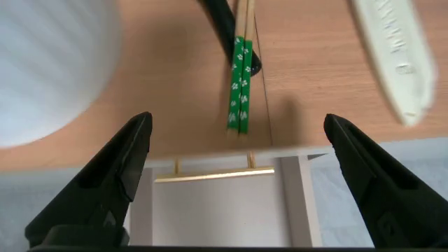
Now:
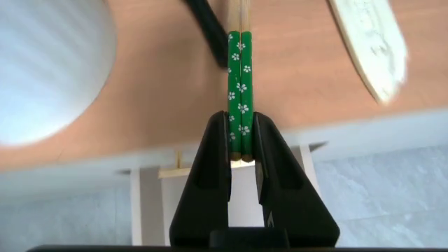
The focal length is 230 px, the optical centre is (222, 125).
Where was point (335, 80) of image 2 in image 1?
[357, 98]
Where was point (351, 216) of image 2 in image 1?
[338, 224]
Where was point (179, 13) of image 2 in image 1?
[191, 8]
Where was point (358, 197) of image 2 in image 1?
[346, 206]
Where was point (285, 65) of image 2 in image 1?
[304, 77]
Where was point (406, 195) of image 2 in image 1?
hidden
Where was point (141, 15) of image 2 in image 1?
[148, 6]
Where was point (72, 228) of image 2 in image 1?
hidden
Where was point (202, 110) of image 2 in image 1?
[211, 120]
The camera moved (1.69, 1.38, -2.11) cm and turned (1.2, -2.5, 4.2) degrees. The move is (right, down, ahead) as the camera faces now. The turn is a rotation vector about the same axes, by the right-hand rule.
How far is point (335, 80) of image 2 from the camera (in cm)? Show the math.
Match in image 1: (357, 98)
Lens distortion: small
Without the rotation = (357, 98) rotated by (-1.2, 2.5, -4.2) degrees = (368, 92)
Disparity in x = 368 − 335 = 33 px
Pixels from centre = 368 − 222 = 146 px
Depth = (focal length × move right − pixels from centre × move ahead) ÷ disparity = (230 × 1.69 − 146 × (-2.11)) ÷ 33 = (388.7 − (-308.06)) ÷ 33 = 696.76 ÷ 33 = 21.1 cm
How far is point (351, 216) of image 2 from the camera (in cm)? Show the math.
Match in image 1: (338, 224)
Lens distortion: small
Without the rotation = (338, 224) rotated by (-1.2, 2.5, -4.2) degrees = (359, 223)
Disparity in x = 359 − 351 = 8 px, too small to triangulate
Depth by eye ≈ 82.3 cm
